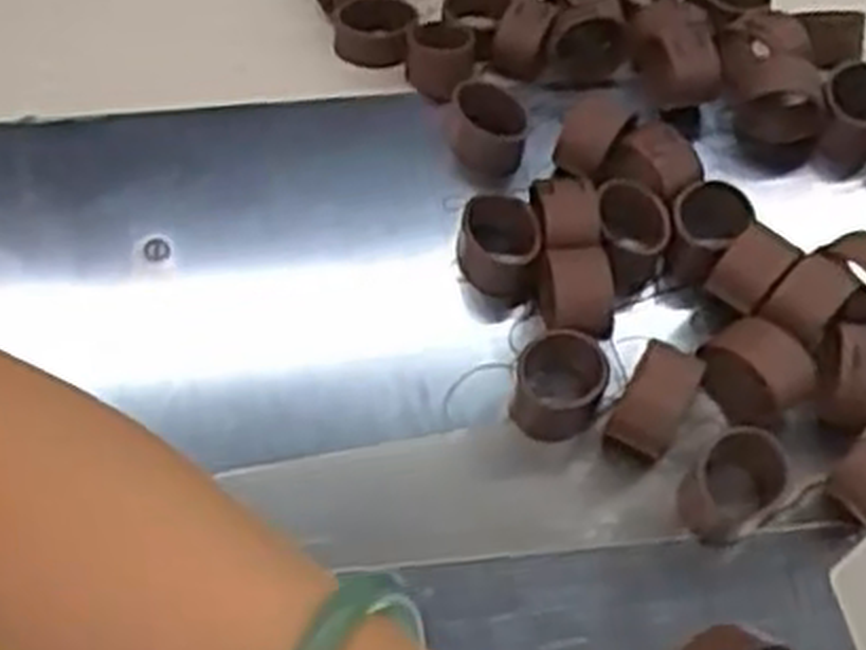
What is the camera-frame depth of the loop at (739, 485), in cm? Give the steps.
Opposite edges: (776, 438), (689, 531)
True span across the line of sight ≈ 3.8 cm
Span in pixels = √((776 − 689)² + (531 − 438)²) = 127 px
Focal length ≈ 1190 px
Distance = focal length × true span / span in pixels = 1190 × 3.8 / 127 = 35.6 cm
